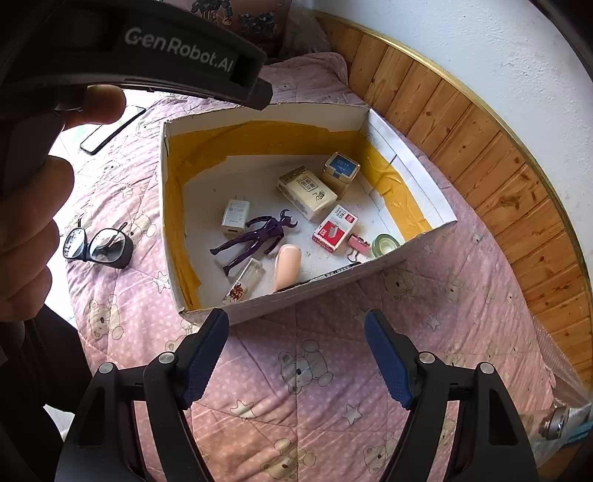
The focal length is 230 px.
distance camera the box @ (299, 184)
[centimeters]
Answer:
31.4 cm.
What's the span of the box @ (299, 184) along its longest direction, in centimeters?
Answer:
7.9 cm.
